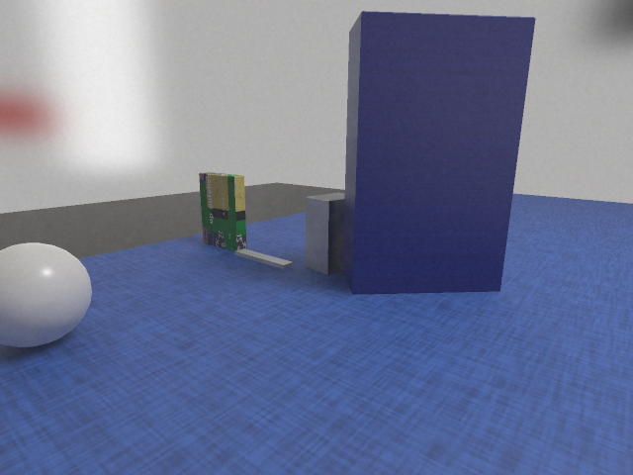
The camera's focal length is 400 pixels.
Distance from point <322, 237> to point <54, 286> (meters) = 0.188 meters
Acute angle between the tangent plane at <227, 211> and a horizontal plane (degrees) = 90°
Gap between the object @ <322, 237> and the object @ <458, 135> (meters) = 0.004 meters
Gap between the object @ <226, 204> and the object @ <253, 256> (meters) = 0.005 meters
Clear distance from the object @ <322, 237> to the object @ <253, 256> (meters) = 0.013 meters
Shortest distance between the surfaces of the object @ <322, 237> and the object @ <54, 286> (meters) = 0.167 meters
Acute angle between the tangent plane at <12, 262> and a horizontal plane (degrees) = 35°
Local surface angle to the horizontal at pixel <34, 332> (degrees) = 65°
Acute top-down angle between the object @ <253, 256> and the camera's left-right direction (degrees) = 40°
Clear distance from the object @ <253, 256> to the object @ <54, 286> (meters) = 0.152 meters
